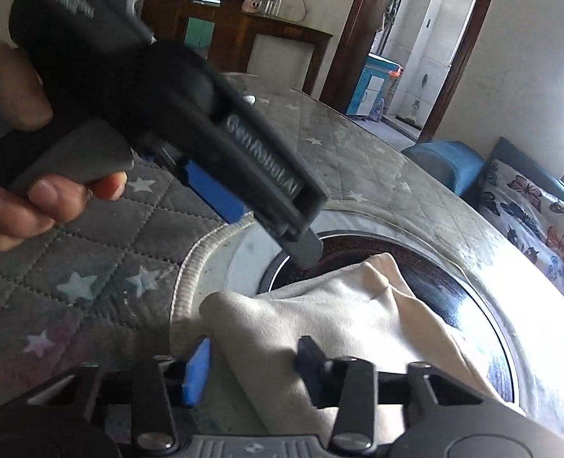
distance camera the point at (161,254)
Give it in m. 0.214 m from the camera.
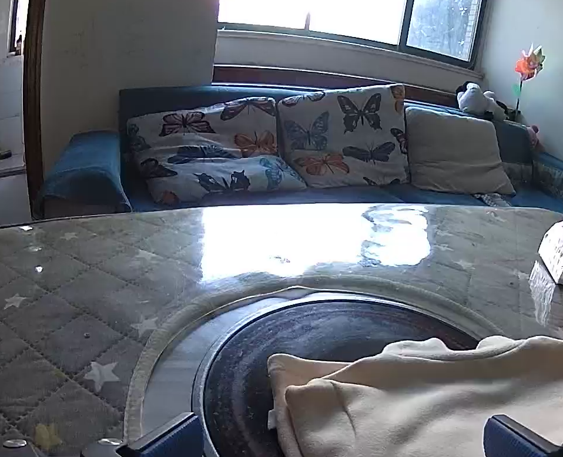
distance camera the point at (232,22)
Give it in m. 2.529 m from the camera.
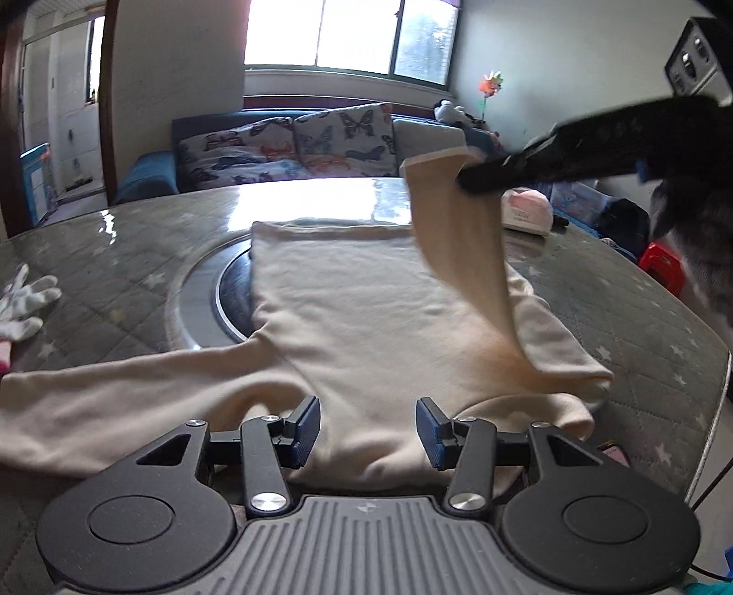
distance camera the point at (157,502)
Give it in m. 0.051 m from the camera.
